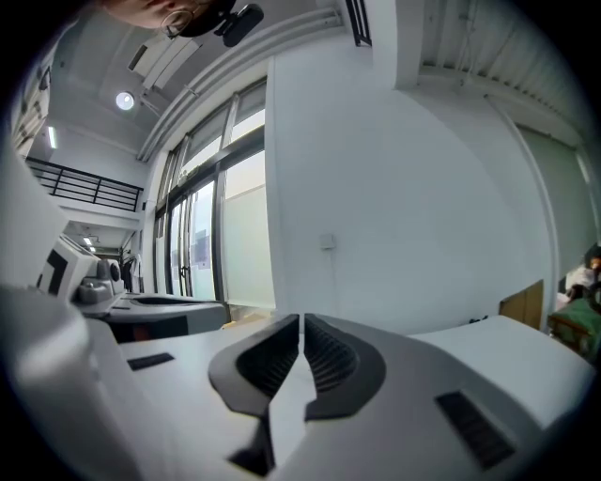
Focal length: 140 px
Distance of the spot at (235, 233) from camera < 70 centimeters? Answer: No.
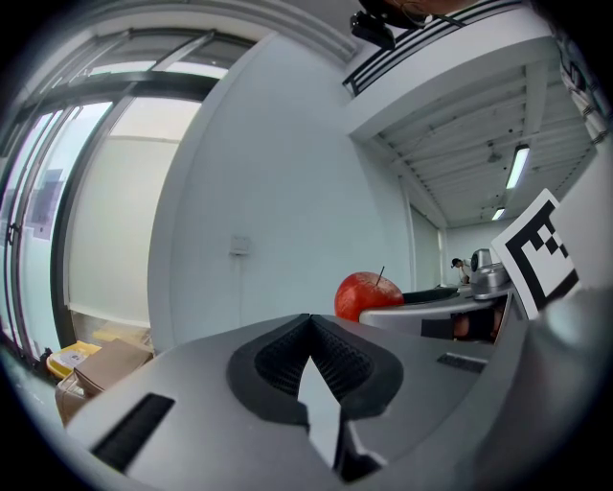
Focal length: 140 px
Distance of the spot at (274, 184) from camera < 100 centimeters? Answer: Yes.
